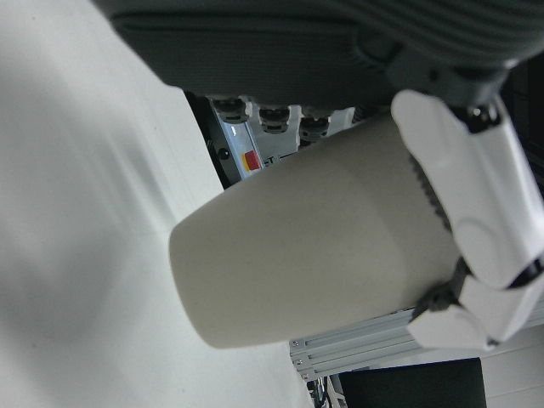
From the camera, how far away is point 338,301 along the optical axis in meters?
0.12

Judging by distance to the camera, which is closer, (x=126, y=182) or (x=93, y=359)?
(x=93, y=359)

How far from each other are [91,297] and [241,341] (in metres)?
0.09

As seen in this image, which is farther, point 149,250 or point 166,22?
point 149,250

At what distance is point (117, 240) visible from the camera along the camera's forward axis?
225mm

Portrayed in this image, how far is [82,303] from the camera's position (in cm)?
18.2

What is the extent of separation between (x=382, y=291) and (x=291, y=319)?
30 mm

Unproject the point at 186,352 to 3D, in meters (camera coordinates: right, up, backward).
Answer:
(-0.059, -0.102, -0.268)

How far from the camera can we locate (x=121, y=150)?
0.854 ft

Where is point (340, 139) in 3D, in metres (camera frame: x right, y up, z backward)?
(0.021, 0.019, -0.121)

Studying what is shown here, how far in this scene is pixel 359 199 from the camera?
111 millimetres

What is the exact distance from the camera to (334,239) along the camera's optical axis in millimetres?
111

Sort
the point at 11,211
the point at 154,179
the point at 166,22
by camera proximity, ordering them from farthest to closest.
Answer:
the point at 154,179
the point at 11,211
the point at 166,22

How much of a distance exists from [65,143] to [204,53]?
15.5 cm

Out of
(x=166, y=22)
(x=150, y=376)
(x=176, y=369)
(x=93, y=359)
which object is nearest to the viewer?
(x=166, y=22)

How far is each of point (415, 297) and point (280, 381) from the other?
42.2cm

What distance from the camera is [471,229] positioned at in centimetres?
8.0

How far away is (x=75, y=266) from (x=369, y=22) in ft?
0.57

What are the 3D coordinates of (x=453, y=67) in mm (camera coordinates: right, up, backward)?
(30, 23, -66)

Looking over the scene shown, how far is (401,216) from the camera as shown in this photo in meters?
0.11

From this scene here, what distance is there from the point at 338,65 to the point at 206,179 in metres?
0.36

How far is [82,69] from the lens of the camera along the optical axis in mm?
242

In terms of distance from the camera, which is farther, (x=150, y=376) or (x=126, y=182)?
(x=126, y=182)
